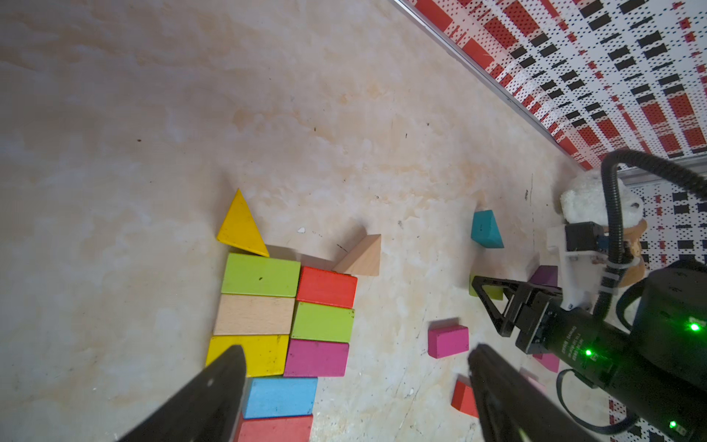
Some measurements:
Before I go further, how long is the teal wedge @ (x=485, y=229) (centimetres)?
5.5
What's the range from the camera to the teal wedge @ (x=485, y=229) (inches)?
14.2
